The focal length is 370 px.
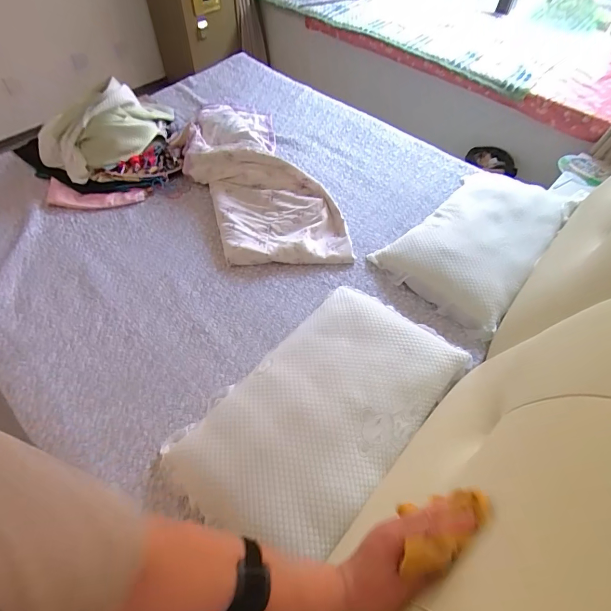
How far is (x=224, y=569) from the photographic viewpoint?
0.349 metres

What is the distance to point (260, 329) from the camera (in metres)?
1.104

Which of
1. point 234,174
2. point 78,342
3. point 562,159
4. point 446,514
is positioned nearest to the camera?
point 446,514

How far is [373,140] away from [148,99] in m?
1.089

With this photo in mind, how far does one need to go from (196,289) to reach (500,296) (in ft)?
2.994

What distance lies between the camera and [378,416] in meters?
0.860

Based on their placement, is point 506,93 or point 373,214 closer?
point 373,214

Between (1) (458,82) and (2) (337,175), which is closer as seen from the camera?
(2) (337,175)

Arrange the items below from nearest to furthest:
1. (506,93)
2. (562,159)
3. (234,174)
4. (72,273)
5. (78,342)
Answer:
1. (78,342)
2. (72,273)
3. (234,174)
4. (562,159)
5. (506,93)

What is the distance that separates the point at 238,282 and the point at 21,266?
69.2cm

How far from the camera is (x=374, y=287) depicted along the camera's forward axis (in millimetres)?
1203

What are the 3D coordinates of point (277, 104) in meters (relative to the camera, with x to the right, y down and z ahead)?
(-0.130, -0.927, 1.719)

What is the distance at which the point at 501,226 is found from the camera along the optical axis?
117.3 cm

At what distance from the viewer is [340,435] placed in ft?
2.707

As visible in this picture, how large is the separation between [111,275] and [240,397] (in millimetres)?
628

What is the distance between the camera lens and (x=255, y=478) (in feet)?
2.560

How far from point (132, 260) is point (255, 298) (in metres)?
0.438

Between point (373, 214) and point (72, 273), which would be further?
point (373, 214)

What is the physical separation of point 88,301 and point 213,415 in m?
0.559

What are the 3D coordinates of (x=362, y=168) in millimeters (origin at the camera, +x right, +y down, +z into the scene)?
(230, -556, 1519)

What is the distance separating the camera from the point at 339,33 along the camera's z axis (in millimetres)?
2044

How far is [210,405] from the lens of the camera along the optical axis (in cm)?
96.6

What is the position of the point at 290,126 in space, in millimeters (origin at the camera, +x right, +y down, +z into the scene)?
(-66, -801, 1665)
